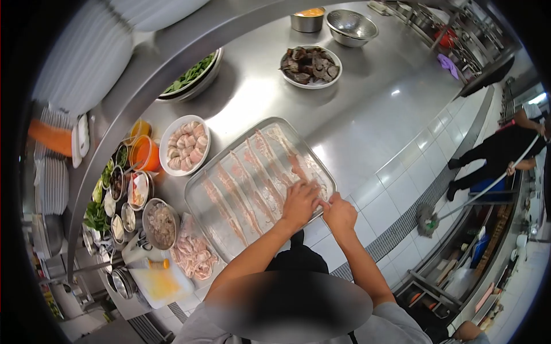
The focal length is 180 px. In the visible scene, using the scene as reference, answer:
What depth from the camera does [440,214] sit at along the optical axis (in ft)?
3.965

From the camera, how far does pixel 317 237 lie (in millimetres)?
1419

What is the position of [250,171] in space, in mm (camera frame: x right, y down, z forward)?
(-128, -36, 569)

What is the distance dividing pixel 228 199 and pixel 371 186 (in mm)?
1270

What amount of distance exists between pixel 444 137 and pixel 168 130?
7.560ft

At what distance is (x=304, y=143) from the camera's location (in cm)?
57.2

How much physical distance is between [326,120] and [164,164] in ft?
2.022

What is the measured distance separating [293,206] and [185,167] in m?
0.395

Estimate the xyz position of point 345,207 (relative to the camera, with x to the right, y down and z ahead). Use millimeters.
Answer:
(157, 68, 470)

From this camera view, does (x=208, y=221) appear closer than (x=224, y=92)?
Yes

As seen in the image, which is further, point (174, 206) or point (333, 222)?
point (174, 206)

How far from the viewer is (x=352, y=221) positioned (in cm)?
46.1

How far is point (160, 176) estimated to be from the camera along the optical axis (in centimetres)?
58.3

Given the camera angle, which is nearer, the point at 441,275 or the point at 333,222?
the point at 333,222

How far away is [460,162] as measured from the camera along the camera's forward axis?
122.6 cm

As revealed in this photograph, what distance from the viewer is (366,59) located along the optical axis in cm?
60.3

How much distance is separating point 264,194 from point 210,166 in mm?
213

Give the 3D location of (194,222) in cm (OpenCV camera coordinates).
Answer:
(-32.8, 14.1, 54.0)

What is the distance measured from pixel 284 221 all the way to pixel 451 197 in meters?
1.752

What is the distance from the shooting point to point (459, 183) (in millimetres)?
1120

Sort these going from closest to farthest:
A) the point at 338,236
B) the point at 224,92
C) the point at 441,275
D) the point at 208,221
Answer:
the point at 338,236
the point at 208,221
the point at 224,92
the point at 441,275

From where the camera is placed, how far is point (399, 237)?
134.9 centimetres

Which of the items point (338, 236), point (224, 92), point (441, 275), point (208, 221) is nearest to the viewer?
point (338, 236)
